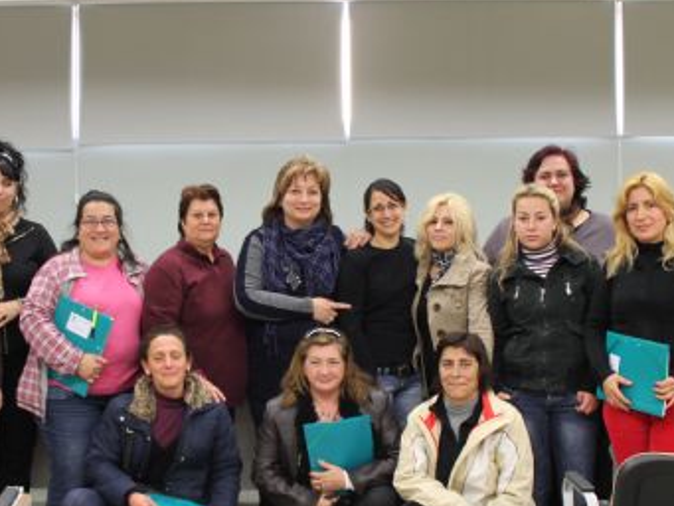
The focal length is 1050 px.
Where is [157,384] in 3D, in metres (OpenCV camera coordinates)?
(-0.67, 0.49, 3.86)

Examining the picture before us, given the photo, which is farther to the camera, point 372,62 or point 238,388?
point 372,62

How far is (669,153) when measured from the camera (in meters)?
7.03

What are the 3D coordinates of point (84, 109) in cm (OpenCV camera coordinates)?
(-165, -94, 675)

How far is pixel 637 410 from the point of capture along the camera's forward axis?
364 cm

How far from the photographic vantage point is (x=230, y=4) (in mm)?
6749

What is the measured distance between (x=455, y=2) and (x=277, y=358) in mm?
3459

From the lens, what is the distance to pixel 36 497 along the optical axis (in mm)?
5385

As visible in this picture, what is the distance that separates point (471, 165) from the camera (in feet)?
22.7

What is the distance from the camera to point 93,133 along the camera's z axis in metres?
6.74

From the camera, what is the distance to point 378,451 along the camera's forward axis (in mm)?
3983

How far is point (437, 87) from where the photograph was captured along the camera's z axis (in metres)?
6.85

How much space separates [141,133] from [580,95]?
2838 millimetres

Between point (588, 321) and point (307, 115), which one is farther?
point (307, 115)

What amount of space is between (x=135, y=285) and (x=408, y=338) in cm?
110

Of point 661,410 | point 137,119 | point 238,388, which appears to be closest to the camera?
point 661,410

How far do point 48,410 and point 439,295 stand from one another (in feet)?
5.17

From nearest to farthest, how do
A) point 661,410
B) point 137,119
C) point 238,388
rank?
point 661,410 → point 238,388 → point 137,119

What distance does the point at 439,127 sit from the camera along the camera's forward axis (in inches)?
270

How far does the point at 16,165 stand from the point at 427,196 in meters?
3.37

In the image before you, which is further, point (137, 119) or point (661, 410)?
point (137, 119)

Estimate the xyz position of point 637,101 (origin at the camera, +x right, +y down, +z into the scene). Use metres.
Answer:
(1.92, -0.97, 6.98)

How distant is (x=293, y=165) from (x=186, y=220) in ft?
1.57
